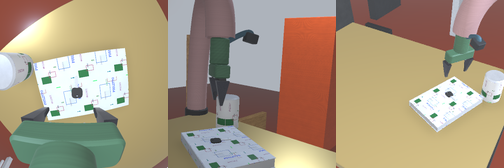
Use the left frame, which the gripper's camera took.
| the spot at (0, 53) camera distance | 5.8 inches |
| camera depth of the book at pixel (93, 80) | 10.5 inches |
| the can at pixel (9, 69) camera range | 6.1 inches |
